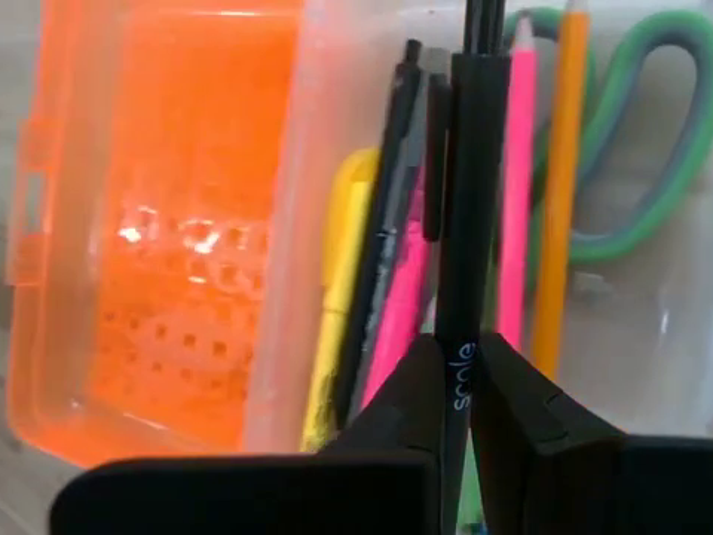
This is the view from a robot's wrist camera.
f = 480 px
range to the tray at (664, 223):
13 centimeters.
the black pen at (459, 223) or pixel (635, 459) in front:
Pixel (635, 459).
the tray at (664, 223) to the black pen at (459, 223) dist:
8 centimeters.
pixel (434, 339) camera range:
10 centimeters.
